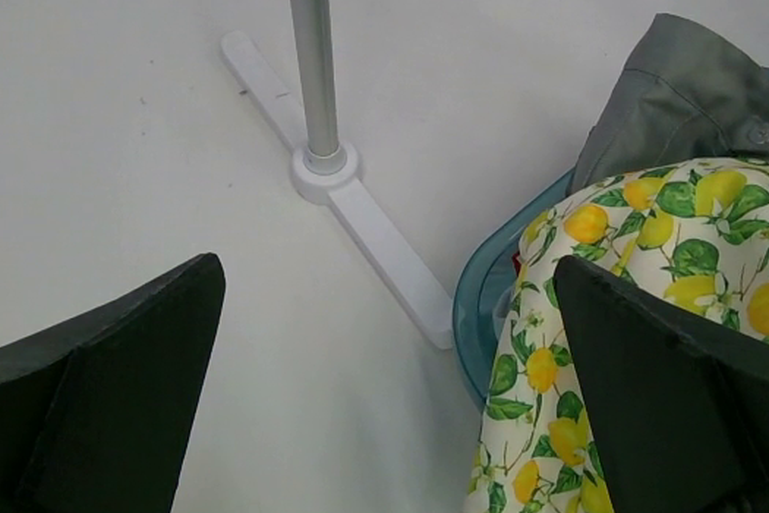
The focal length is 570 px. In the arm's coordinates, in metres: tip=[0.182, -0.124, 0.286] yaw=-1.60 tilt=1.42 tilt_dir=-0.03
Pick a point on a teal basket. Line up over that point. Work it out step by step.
Teal basket: pixel (481, 298)
Where the gripper would land: (400, 446)
Offset right in the image ≈ 0.051 m
Offset up in the image ≈ 0.076 m
Image right, in the arm's axes = (cos(yaw), sin(yaw)) = (cos(-1.60), sin(-1.60)) = (-0.029, -1.000)
Image up, in the arm's axes = (-sin(yaw), cos(yaw)) = (1.000, -0.029)
Move = offset right × image right + offset up × image up = 0.051 × (-0.029, -1.000) + 0.076 × (1.000, -0.029) = (0.075, -0.053) m
Goal = tip + move = (0.182, -0.124) + (0.075, -0.053) = (0.257, -0.177) m
Distance to move = √(0.075² + (-0.053)²) = 0.092 m
Lined up before the move (within 0.02 m)? 0.092 ≥ 0.02, so no
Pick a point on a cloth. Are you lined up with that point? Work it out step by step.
Cloth: pixel (755, 245)
Where the gripper would land: (400, 446)
Offset right in the image ≈ 0.147 m
Offset up in the image ≈ 0.045 m
Image right, in the arm's axes = (cos(yaw), sin(yaw)) = (cos(-1.60), sin(-1.60)) = (-0.029, -1.000)
Image up, in the arm's axes = (-sin(yaw), cos(yaw)) = (1.000, -0.029)
Move = offset right × image right + offset up × image up = 0.147 × (-0.029, -1.000) + 0.045 × (1.000, -0.029) = (0.041, -0.148) m
Goal = tip + move = (0.182, -0.124) + (0.041, -0.148) = (0.223, -0.272) m
Distance to move = √(0.041² + (-0.148)²) = 0.154 m
Lined up (within 0.02 m)? 0.154 ≥ 0.02, so no
